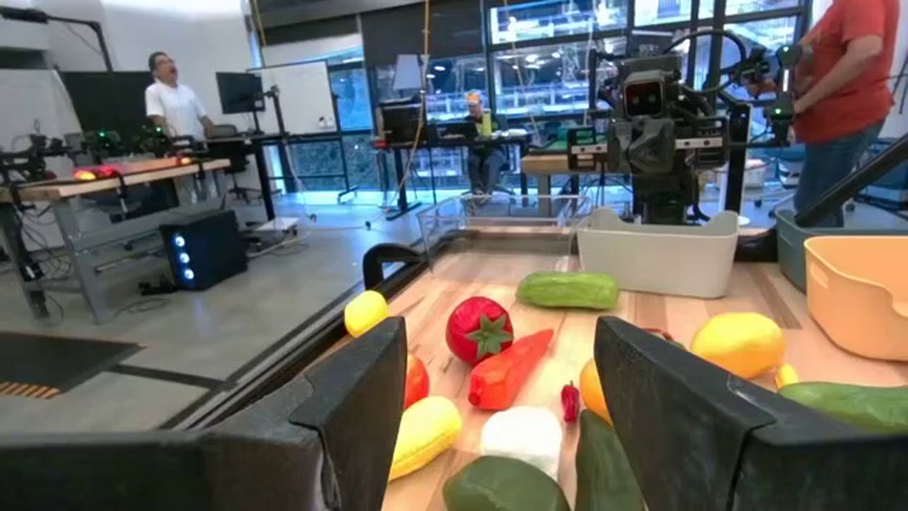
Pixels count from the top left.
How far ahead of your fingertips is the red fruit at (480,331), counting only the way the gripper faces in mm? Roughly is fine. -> 285 millimeters.
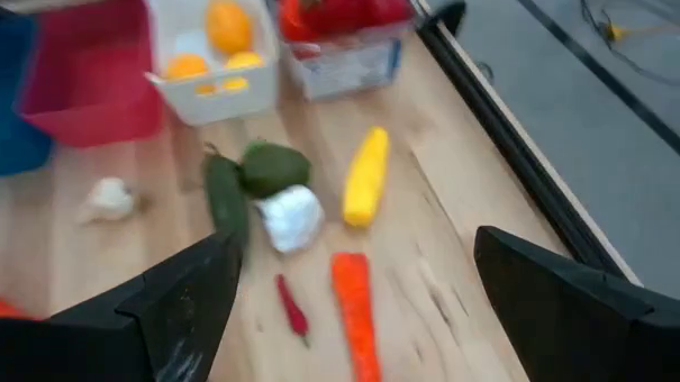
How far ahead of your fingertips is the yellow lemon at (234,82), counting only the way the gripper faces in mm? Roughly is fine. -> 309 millimeters.
